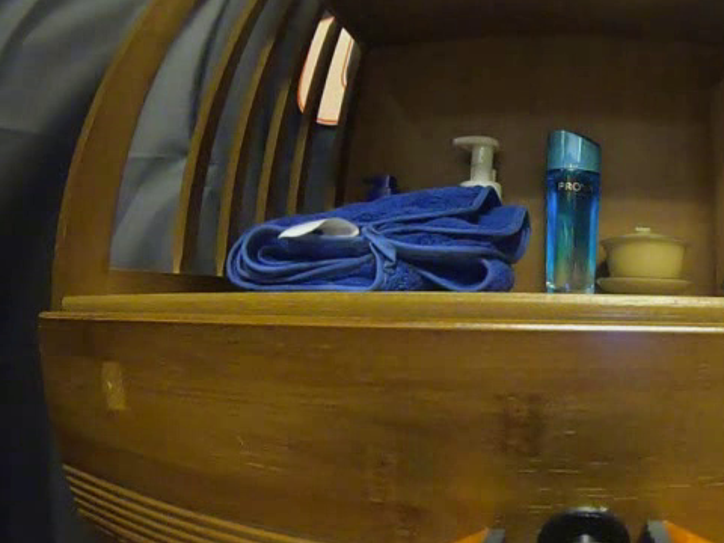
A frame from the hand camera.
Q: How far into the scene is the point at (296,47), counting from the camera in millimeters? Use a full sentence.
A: The point at (296,47) appears at a camera distance of 461 mm.
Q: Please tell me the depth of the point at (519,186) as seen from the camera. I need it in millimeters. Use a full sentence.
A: The range from the camera to the point at (519,186) is 512 mm.
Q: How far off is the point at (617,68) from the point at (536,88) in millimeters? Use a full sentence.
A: In the real scene, the point at (536,88) and the point at (617,68) are separated by 96 mm, point to point.
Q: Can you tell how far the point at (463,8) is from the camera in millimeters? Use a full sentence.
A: From the viewpoint of this photo, the point at (463,8) is 527 mm away.
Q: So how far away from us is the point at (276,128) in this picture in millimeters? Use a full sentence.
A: The estimated depth of the point at (276,128) from the camera is 445 mm.
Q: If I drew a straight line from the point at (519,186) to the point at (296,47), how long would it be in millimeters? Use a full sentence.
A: Going straight from the point at (519,186) to the point at (296,47) covers 300 mm.
